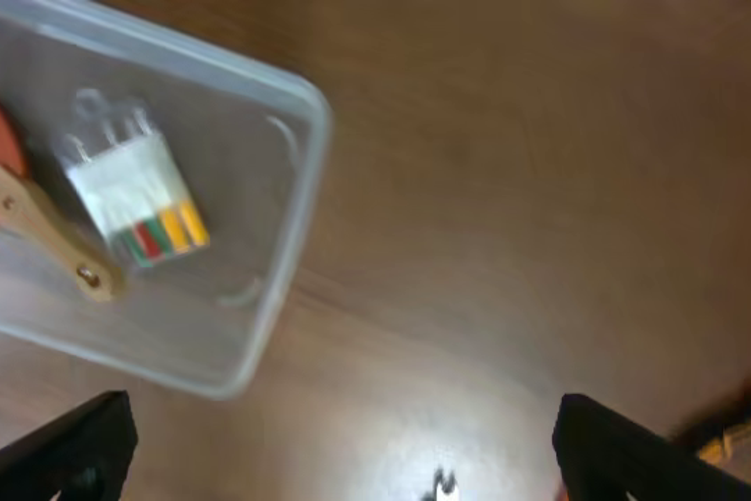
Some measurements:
Query: Answer left or right: which side of the container at pixel [32, 49] is the hand on in the photo?
Result: right
Query: Quick question: up or down in the image to get the gripper closer to the container at pixel [32, 49]?
Result: up
Query: To sit in the horizontal centre of the image, should the cream tool handle at pixel [14, 201] move right or left?
Result: right
Query: Does a 40 cm forward stroke of the gripper leave the fingertips short of the container at pixel [32, 49]?
Result: no
Query: Is the container at pixel [32, 49] down or up from the cream tool handle at pixel [14, 201], going by the image?
Result: up
